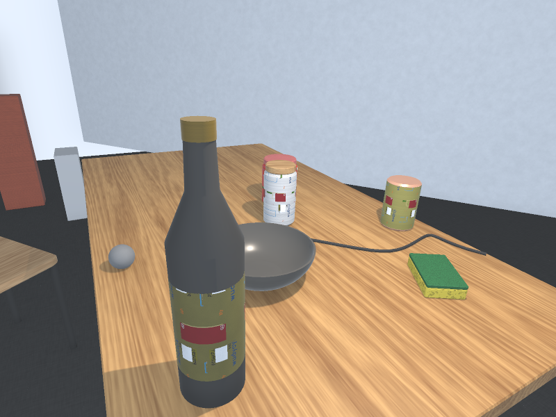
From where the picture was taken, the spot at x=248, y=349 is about 460 mm away.
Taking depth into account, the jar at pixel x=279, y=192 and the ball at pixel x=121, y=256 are 331 mm apart.
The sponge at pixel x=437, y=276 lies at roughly 584 mm from the camera.
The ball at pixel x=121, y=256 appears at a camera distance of 600 mm.
